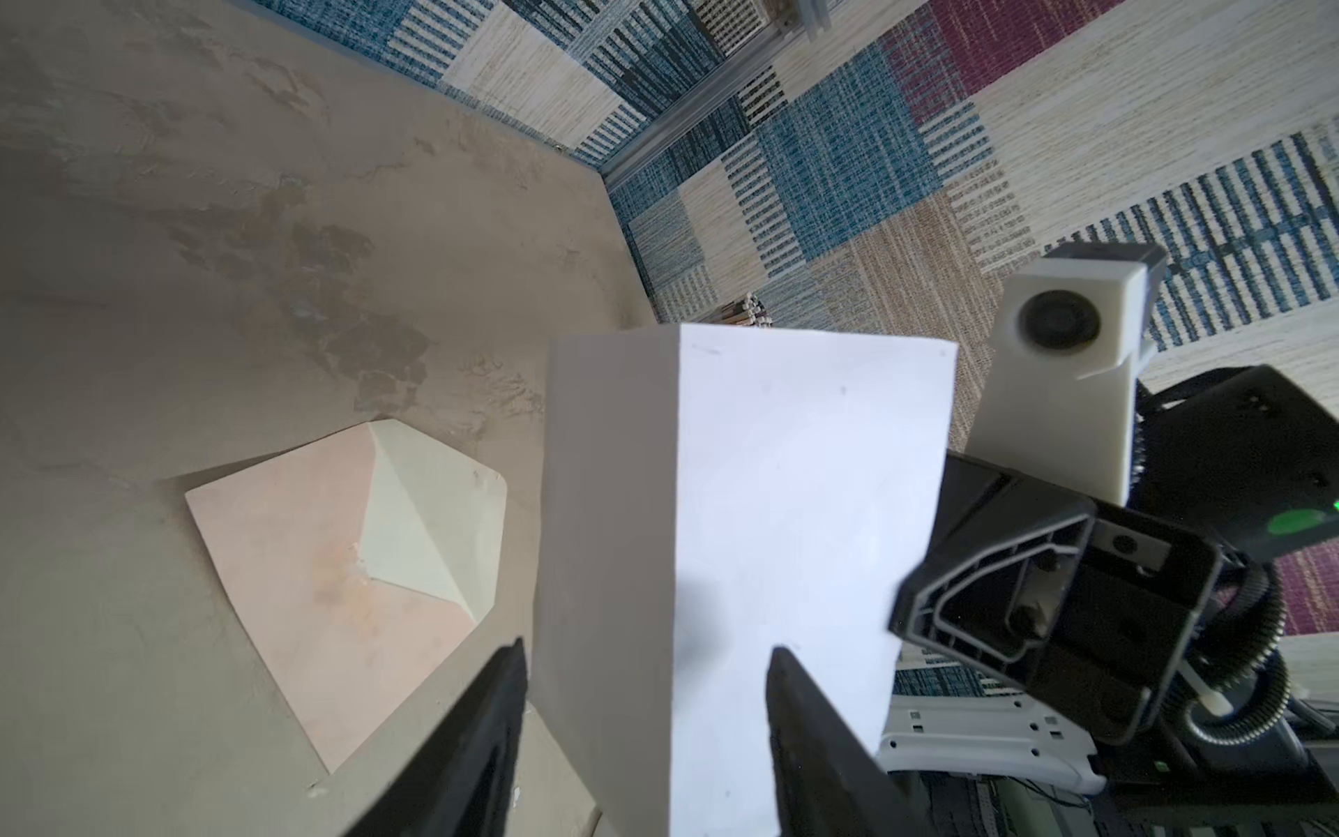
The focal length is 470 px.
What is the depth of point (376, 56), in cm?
48.6
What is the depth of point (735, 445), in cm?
10.1
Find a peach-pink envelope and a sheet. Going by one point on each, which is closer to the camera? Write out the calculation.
Peach-pink envelope: at (304, 579), depth: about 27.3 cm
Sheet: at (783, 508), depth: about 10.9 cm
Compare the depths: 10.9 < 27.3
Closer to the camera: sheet
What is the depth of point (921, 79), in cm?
62.3
